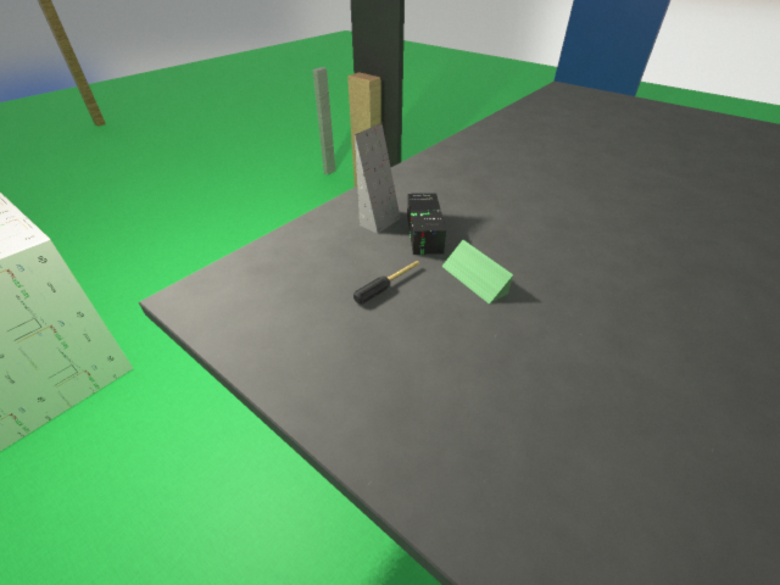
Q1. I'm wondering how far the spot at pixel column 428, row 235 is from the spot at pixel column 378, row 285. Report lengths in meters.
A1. 0.134

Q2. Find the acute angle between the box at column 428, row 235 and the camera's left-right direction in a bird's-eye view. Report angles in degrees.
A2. 87

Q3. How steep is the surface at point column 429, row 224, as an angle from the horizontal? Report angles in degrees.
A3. 1

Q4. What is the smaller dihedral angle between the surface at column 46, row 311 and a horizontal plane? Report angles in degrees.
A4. 90

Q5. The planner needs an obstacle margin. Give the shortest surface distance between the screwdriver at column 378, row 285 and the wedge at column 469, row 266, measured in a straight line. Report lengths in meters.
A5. 0.040

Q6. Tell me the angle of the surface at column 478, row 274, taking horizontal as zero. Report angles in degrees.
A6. 43

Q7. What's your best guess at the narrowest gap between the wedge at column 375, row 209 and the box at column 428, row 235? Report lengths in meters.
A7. 0.013

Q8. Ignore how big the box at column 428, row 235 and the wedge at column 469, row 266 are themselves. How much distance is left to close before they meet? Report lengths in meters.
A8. 0.024

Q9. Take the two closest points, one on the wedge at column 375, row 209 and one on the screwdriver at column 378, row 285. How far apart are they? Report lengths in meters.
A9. 0.119

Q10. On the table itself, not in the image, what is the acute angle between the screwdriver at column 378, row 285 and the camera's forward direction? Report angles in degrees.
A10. 47

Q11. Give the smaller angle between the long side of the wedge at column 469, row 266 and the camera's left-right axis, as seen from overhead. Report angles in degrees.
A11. 56

